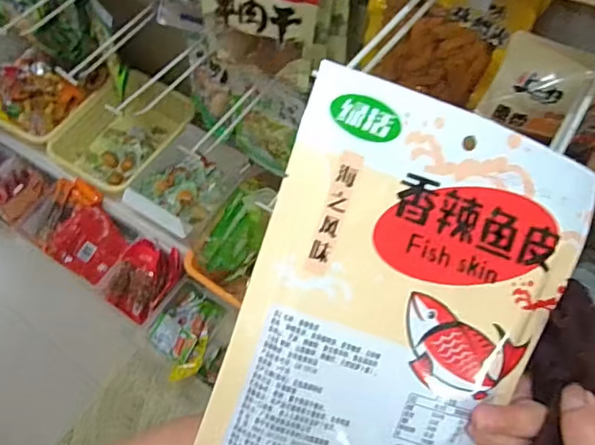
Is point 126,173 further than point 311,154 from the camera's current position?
Yes

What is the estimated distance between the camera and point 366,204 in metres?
0.269

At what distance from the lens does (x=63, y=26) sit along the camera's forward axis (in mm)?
1221

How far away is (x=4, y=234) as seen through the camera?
5.217 feet

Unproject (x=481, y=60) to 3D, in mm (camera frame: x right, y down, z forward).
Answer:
(222, -194, 652)

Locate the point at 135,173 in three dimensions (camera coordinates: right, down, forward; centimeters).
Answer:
(-43.1, -12.8, 137.3)

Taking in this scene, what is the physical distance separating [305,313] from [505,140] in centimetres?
14.0

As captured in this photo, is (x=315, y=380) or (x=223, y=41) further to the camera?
(x=223, y=41)

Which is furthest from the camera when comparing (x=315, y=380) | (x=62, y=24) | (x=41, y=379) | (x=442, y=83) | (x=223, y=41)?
(x=41, y=379)

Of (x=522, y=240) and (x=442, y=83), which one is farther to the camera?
(x=442, y=83)

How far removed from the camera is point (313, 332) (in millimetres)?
264

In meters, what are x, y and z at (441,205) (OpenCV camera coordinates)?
(0.076, -0.008, 0.277)

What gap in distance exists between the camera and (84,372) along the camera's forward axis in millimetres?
1659

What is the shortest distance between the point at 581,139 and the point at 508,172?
37.4 cm

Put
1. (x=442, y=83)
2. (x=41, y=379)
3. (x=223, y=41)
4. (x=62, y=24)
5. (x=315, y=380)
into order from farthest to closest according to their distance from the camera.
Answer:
1. (x=41, y=379)
2. (x=62, y=24)
3. (x=223, y=41)
4. (x=442, y=83)
5. (x=315, y=380)

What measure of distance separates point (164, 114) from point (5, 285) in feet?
2.450

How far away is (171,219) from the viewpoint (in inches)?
52.37

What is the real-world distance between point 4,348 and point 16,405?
0.186 meters

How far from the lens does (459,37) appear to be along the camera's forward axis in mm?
646

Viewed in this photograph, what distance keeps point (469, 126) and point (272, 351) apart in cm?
15.6

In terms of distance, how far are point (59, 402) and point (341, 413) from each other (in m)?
1.650

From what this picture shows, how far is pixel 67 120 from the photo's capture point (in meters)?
1.440

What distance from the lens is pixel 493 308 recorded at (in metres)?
0.282
